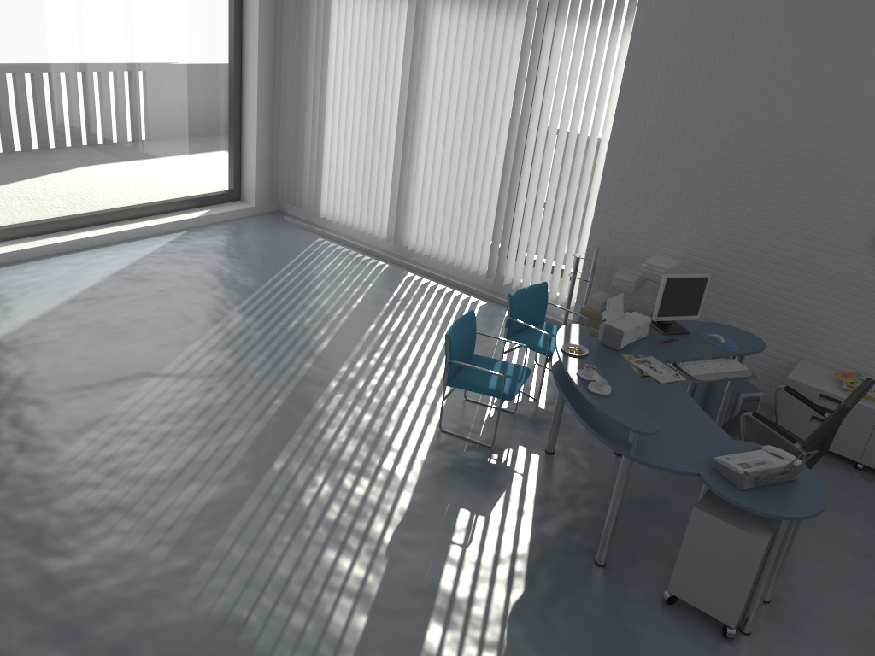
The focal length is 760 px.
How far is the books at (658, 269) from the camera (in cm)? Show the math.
Edges: (642, 265), (672, 271)
Actual size ≈ 24.0 cm
Size in pixels = sqrt((672 - 642)^2 + (271 - 265)^2) = 31 px
Depth = focal length * actual size / size in pixels = 760 * 24.0 / 31 = 588.4 cm
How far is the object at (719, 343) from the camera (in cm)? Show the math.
Edges: (701, 333), (739, 349)
Actual size ≈ 27.6 cm
Size in pixels = sqrt((739 - 701)^2 + (349 - 333)^2) = 41 px
Depth = focal length * actual size / size in pixels = 760 * 27.6 / 41 = 511.6 cm
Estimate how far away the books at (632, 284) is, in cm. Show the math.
Edges: (612, 282), (647, 280)
Actual size ≈ 28.1 cm
Size in pixels = sqrt((647 - 612)^2 + (282 - 280)^2) = 35 px
Depth = focal length * actual size / size in pixels = 760 * 28.1 / 35 = 610.2 cm
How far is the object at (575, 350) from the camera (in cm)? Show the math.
Edges: (561, 347), (588, 352)
Actual size ≈ 16.0 cm
Size in pixels = sqrt((588 - 561)^2 + (352 - 347)^2) = 27 px
Depth = focal length * actual size / size in pixels = 760 * 16.0 / 27 = 450.4 cm
